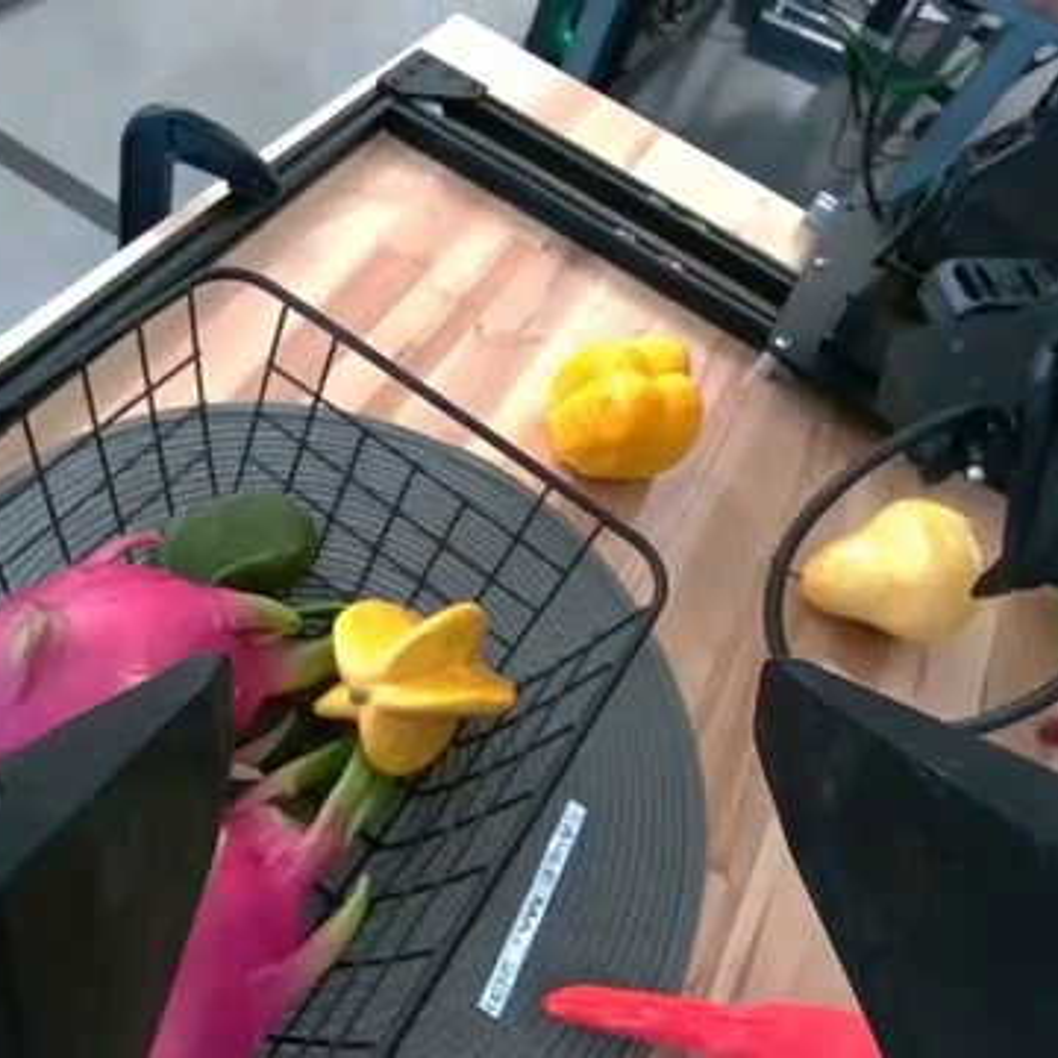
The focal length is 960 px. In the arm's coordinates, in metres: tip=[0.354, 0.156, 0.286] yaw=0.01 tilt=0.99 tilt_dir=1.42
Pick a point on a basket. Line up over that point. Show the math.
Basket: pixel (230, 395)
Spot straight below the gripper: (286, 1028)
Error right in the picture ≈ -0.052 m
Error up in the picture ≈ 0.311 m
Picture right, in the arm's axes = (cos(yaw), sin(yaw)) = (cos(0.01), sin(0.01)) = (1.000, 0.010)
Picture up, in the arm's axes = (-sin(yaw), cos(yaw)) = (-0.010, 1.000)
Move = error right · picture right + error up · picture up = -0.052 · (1.000, 0.010) + 0.311 · (-0.010, 1.000) = (-0.055, 0.310) m
New position = tip + move = (0.354, 0.156) + (-0.055, 0.310) = (0.299, 0.466) m
Distance to move = √((-0.055)² + 0.310²) = 0.315 m
Already lined up (within 0.02 m)? 0.315 ≥ 0.02, so no
